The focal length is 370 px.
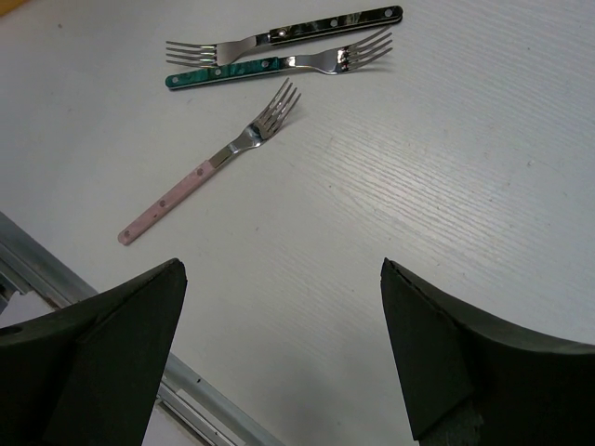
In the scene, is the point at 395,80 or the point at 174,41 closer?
the point at 395,80

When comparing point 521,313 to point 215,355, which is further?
point 215,355

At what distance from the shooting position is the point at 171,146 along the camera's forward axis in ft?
1.14

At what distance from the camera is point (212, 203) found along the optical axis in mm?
330

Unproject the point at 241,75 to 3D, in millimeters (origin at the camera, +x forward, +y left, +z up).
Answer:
(332, 52, 140)

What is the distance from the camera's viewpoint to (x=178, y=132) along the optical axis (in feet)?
1.14

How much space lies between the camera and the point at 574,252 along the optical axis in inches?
10.06

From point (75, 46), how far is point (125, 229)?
22.1 cm

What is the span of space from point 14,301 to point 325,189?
33.5cm

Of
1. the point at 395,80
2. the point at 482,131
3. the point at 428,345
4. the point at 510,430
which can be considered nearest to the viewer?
the point at 510,430

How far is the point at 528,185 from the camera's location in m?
0.27

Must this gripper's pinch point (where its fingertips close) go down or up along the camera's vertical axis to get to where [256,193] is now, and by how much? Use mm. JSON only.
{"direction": "up", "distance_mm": 47}

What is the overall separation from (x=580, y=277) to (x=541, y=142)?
0.10 metres

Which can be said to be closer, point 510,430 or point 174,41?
point 510,430

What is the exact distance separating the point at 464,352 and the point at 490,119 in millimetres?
260

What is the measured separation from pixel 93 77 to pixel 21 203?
156 millimetres

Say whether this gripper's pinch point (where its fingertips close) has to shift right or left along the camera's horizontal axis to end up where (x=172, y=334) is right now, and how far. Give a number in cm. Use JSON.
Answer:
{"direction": "left", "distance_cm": 4.0}

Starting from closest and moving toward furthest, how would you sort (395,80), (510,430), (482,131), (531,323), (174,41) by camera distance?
(510,430)
(531,323)
(482,131)
(395,80)
(174,41)

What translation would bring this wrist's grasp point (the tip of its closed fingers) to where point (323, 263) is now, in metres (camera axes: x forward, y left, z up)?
(0.149, -0.027, -0.012)

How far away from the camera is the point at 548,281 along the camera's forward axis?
0.26m

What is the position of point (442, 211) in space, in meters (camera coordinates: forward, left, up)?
(0.281, -0.112, 0.013)

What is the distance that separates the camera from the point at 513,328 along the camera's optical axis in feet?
0.27

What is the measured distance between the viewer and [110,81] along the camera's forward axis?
377mm

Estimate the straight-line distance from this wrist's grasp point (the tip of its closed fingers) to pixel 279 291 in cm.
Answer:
16.0

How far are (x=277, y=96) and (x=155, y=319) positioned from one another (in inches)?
9.99

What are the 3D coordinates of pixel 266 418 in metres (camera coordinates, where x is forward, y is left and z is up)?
(0.294, 0.026, -0.155)

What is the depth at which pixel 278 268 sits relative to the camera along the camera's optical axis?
0.31 meters
